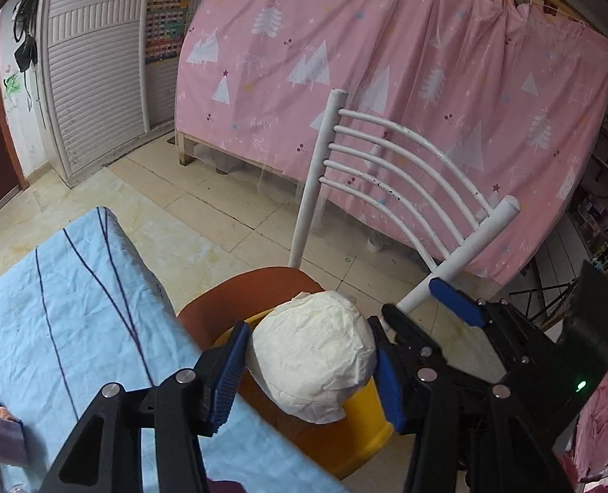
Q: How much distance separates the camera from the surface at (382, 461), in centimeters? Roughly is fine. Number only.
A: 69
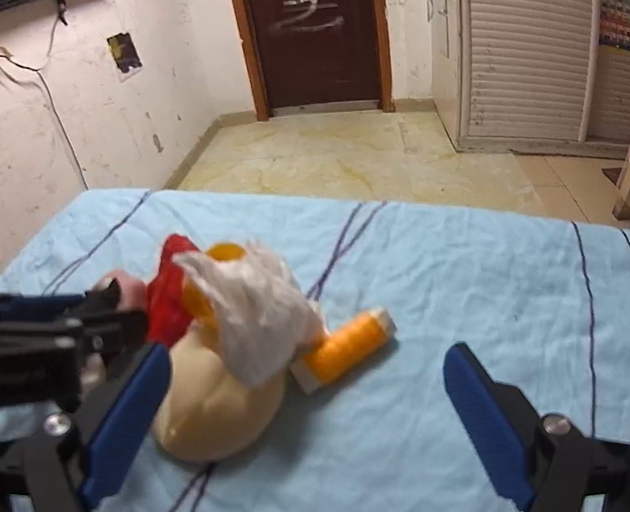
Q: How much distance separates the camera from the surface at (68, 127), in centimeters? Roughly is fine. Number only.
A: 109
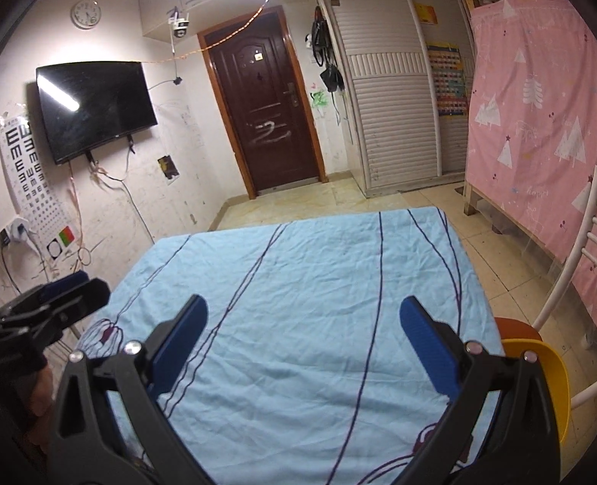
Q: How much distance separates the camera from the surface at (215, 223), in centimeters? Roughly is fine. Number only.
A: 226
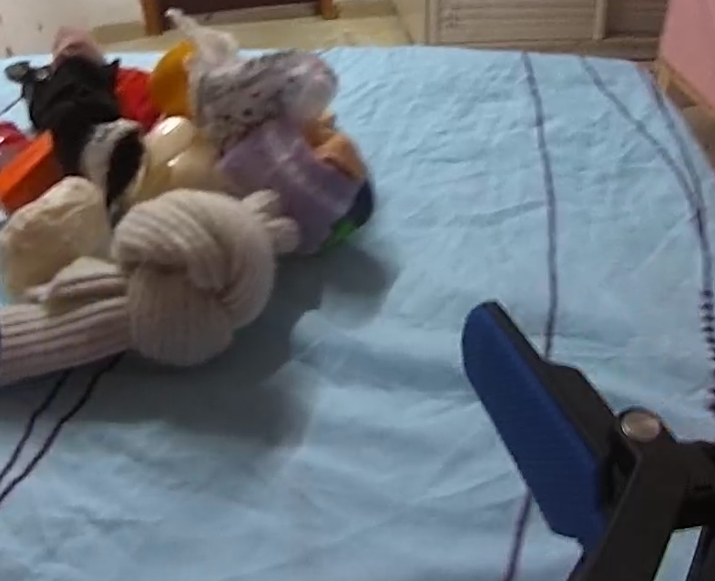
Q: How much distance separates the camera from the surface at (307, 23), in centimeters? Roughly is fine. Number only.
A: 232
